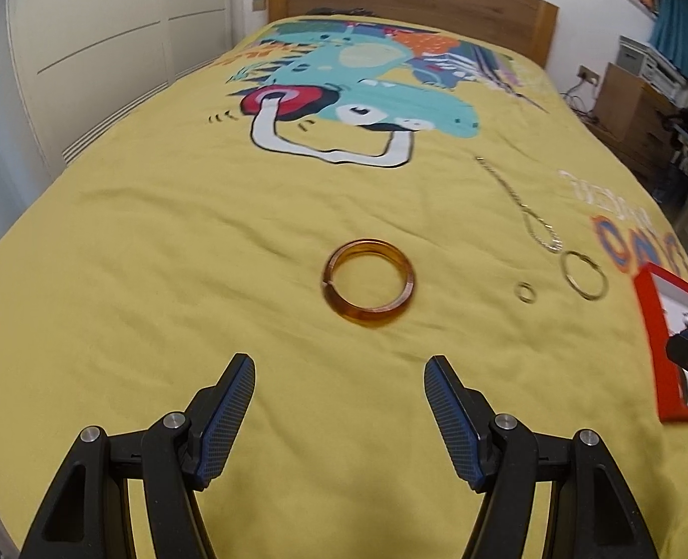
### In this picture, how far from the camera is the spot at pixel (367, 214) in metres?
~0.301 m

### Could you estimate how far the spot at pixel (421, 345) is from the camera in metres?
~0.223 m

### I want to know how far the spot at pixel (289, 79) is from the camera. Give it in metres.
~0.580 m

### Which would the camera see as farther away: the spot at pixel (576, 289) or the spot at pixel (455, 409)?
the spot at pixel (576, 289)

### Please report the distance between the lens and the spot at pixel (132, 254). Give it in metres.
~0.262 m

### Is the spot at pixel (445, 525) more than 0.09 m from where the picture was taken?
yep

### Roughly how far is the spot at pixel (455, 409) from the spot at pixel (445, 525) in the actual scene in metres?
~0.137 m

